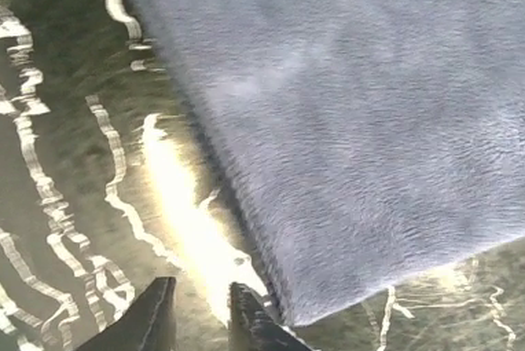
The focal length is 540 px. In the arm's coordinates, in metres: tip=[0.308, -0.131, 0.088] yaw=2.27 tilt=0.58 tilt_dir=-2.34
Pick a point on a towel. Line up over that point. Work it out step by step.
Towel: pixel (408, 75)
Spot straight below the gripper: (216, 218)
Gap right in the picture ≈ 0.072 m
Gap up in the picture ≈ 0.059 m
Picture right, in the arm's axes = (cos(yaw), sin(yaw)) = (cos(2.27), sin(2.27)) = (-0.644, 0.765)
Picture up, in the arm's axes = (-sin(yaw), cos(yaw)) = (-0.765, -0.644)
Move = gap right · picture right + gap up · picture up = 0.072 · (-0.644, 0.765) + 0.059 · (-0.765, -0.644) = (-0.092, 0.017) m
Goal = tip + move = (0.308, -0.131) + (-0.092, 0.017) = (0.216, -0.114) m
Length of the move = √((-0.092)² + 0.017²) = 0.094 m
Lined up to begin with (within 0.02 m)? 0.094 ≥ 0.02, so no
